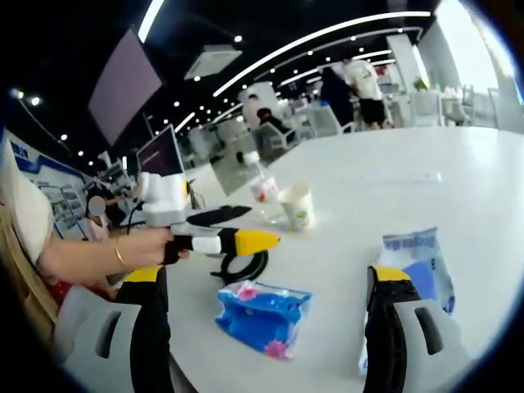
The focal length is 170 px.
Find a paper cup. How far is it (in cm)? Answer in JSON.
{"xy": [300, 209], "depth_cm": 32.7}
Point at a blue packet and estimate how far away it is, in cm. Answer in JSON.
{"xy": [263, 314], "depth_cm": 18.6}
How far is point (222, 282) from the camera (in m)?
0.30
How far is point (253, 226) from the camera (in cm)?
44.7
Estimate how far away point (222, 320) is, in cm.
20.5
